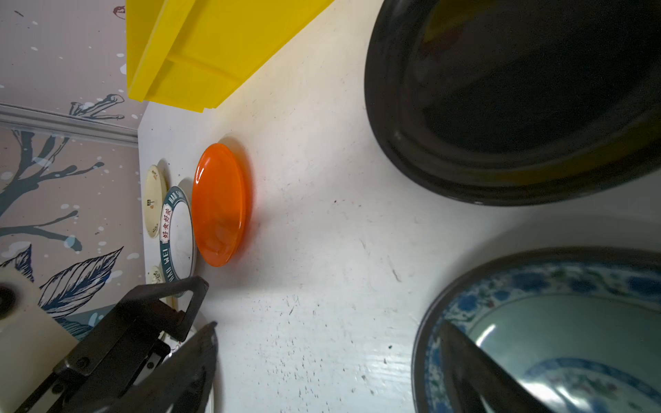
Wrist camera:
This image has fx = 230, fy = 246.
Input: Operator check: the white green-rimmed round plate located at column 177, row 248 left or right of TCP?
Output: left
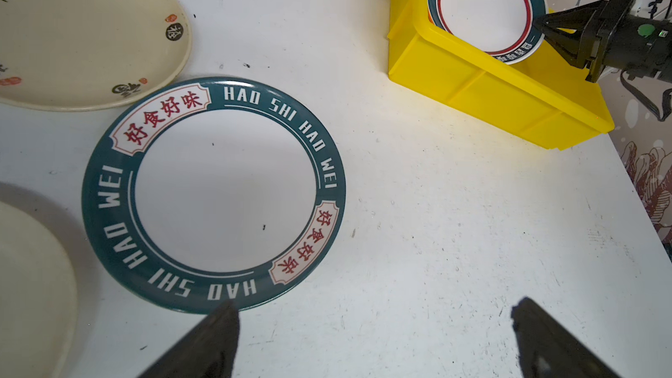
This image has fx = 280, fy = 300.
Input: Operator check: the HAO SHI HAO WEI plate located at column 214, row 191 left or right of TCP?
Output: left
